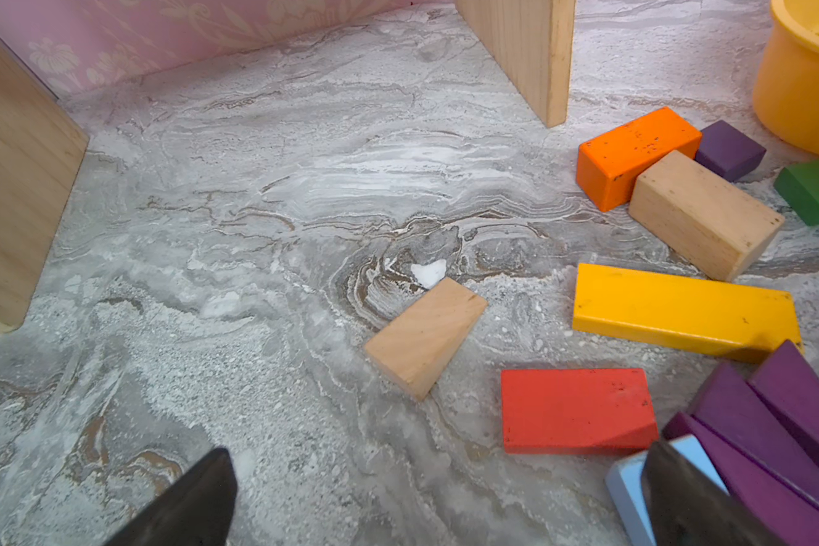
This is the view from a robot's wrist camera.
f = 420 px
### the yellow block at 681,313, width
A rough figure will do.
0.03 m.

### Compare the depth of the light blue block at 623,479 and the tan block at 697,212; which is closer to the camera?
The light blue block.

### What's the depth to the orange block at 615,155? A rough figure will do.
0.23 m.

